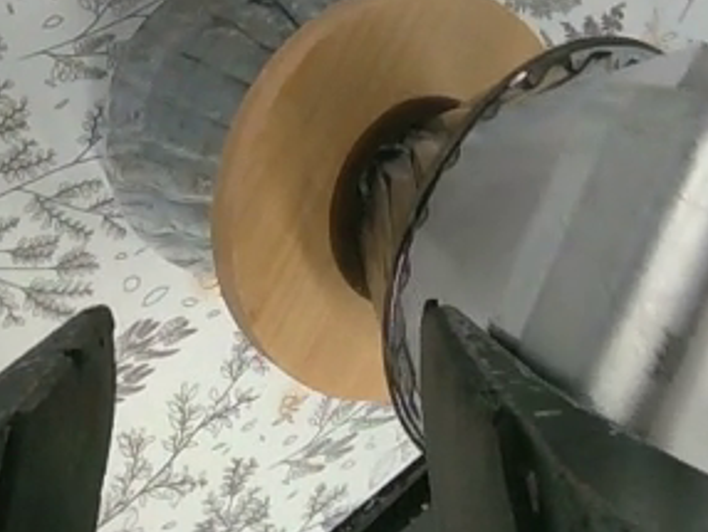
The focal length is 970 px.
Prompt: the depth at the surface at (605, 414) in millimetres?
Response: 112 mm.

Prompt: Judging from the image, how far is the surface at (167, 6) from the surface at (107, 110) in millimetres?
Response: 41 mm.

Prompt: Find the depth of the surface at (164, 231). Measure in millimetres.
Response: 332 mm.

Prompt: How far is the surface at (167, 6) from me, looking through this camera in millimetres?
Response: 320 mm.

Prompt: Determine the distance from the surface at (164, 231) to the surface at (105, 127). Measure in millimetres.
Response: 41 mm.

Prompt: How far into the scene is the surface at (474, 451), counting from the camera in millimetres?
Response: 111 mm.

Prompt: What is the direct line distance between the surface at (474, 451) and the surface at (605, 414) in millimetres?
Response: 15 mm.

